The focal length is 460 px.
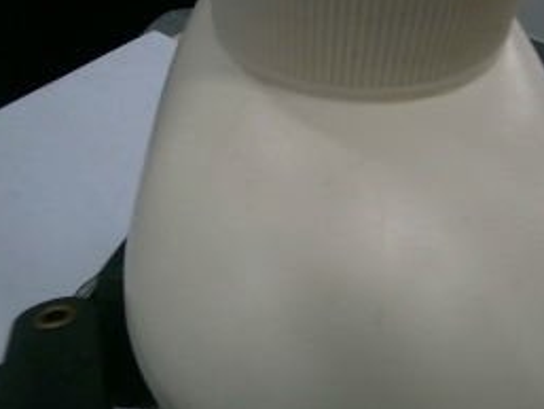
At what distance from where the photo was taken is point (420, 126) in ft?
0.199

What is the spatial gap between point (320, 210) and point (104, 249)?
23.1 cm

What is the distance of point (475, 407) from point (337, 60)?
47 millimetres

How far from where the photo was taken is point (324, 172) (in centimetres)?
5.9

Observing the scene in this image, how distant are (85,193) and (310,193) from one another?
0.262 metres

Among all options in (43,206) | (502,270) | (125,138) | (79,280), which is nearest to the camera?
(502,270)

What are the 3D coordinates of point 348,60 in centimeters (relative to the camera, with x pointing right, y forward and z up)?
(1.0, 5.9, 1.9)

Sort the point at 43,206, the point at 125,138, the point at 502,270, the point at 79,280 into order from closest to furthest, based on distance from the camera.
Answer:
1. the point at 502,270
2. the point at 79,280
3. the point at 43,206
4. the point at 125,138

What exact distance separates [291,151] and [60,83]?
360 mm

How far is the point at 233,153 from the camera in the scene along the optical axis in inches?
2.45

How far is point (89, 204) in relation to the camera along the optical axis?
285mm

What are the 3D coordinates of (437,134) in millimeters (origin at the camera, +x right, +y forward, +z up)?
(22, 61, 9)

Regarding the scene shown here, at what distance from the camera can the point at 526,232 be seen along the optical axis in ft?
0.196

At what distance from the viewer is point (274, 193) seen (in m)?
0.059

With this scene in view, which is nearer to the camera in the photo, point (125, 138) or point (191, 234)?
point (191, 234)

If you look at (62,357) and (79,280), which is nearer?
(62,357)

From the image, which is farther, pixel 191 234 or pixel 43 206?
pixel 43 206

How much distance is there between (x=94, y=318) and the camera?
0.074m

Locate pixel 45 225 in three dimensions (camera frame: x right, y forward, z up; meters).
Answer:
(-0.134, 0.277, -0.012)

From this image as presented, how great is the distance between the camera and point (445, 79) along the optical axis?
0.203ft

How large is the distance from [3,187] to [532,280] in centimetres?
31.6

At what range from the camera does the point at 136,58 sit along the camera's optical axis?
38.4 centimetres
